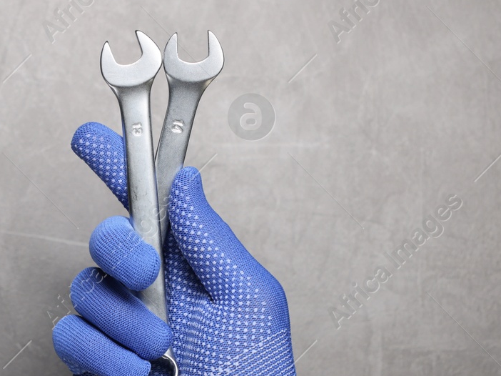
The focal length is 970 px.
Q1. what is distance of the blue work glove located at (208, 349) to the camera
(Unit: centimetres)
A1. 48.8 cm

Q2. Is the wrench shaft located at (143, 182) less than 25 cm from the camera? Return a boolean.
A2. false

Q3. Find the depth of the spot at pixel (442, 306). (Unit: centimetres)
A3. 58.9 cm

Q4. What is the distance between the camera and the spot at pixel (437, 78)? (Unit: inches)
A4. 23.5 in

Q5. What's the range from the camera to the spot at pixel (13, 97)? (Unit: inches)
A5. 22.7 in

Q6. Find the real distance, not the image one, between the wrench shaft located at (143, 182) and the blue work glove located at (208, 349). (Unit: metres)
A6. 0.091 m

